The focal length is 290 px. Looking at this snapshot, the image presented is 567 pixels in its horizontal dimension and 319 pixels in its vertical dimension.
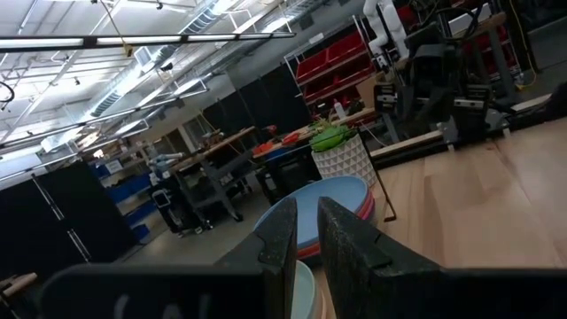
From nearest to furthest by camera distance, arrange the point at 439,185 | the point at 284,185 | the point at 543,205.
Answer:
1. the point at 543,205
2. the point at 439,185
3. the point at 284,185

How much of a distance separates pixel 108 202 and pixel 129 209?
1.354 ft

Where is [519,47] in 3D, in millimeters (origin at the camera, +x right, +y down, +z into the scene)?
(2867, -1407, 3471)

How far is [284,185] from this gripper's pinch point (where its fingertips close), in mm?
3249

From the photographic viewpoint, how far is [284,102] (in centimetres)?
466.8

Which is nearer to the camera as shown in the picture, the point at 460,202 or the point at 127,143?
the point at 460,202

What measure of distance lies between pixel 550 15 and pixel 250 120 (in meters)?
4.64

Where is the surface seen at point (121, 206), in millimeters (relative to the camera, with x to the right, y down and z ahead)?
(-2858, 778, 4977)

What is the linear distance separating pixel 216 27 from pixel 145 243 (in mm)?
4003

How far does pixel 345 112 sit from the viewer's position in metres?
3.00

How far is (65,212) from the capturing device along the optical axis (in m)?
4.16

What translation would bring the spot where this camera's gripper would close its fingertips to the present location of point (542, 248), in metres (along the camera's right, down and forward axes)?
(0.273, 0.076, 0.203)

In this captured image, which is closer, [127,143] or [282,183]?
[282,183]

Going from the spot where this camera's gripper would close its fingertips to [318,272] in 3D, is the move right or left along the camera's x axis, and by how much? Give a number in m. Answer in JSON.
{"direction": "right", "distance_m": 0.034}

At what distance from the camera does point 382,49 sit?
8.601 ft

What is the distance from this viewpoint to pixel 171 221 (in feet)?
14.90

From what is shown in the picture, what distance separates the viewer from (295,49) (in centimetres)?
494.2

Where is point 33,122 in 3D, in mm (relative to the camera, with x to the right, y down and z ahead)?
(-4447, -699, 5000)

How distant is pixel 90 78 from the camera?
191.38 inches

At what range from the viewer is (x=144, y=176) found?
5.22 metres

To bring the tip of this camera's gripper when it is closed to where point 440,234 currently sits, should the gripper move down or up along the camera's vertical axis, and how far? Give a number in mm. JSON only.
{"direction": "down", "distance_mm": 84}

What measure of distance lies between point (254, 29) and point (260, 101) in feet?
4.49

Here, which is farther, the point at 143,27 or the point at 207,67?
the point at 207,67

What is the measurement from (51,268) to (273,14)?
509.5 centimetres

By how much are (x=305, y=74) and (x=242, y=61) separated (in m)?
1.72

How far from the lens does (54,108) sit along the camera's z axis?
203.29 inches

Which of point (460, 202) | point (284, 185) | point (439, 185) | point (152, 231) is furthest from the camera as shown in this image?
point (152, 231)
